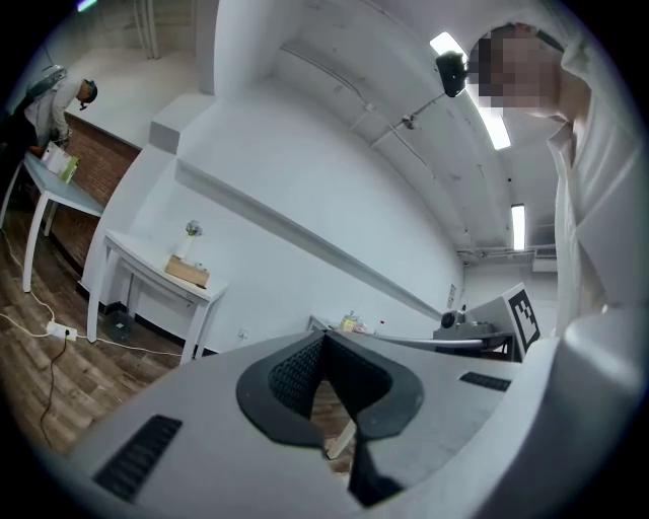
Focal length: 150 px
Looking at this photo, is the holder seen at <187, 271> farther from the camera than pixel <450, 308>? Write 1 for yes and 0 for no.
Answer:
0
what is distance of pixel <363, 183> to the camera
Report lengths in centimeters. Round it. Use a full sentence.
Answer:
Measured from the camera, pixel <363, 183> is 174 centimeters away.
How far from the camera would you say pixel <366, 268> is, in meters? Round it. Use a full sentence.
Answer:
Pixel <366, 268> has a depth from the camera of 1.74 meters.
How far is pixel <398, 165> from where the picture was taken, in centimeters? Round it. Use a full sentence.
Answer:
The range from the camera to pixel <398, 165> is 202 centimeters.
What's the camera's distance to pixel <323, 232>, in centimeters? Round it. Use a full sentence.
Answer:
Along the camera's viewing axis, pixel <323, 232> is 146 centimeters out.
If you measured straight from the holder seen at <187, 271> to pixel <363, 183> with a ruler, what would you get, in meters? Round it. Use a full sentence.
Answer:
The Euclidean distance from the holder seen at <187, 271> to pixel <363, 183> measures 1.89 meters.
